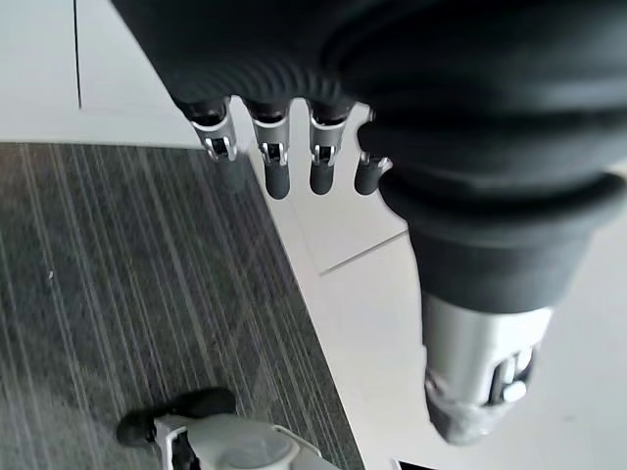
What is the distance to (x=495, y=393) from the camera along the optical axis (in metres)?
0.076

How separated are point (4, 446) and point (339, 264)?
60.4 cm

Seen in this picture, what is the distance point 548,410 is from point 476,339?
461mm

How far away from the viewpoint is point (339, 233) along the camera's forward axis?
64.9cm

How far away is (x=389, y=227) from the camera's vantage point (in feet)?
1.778

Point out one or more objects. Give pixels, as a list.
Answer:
- floor (119, 295)
- white panel (392, 323)

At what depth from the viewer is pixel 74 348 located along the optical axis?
0.505 metres

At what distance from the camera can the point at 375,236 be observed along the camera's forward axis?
0.571 metres

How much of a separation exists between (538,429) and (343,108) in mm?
502

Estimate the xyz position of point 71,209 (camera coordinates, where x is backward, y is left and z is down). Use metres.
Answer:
(-0.570, 0.459, -0.083)

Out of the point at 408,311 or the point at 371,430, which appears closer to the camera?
the point at 408,311

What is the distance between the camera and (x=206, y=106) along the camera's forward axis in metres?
0.121

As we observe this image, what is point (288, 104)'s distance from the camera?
0.131m

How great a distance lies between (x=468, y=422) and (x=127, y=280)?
0.635 m

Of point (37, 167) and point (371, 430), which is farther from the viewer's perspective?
point (371, 430)

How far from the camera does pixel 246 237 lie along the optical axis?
29.23 inches

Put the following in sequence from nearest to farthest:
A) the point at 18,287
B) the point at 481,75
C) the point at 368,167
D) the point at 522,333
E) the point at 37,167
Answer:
the point at 481,75, the point at 522,333, the point at 368,167, the point at 18,287, the point at 37,167

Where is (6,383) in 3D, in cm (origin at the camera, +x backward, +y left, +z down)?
(-44.8, 46.2, 19.3)
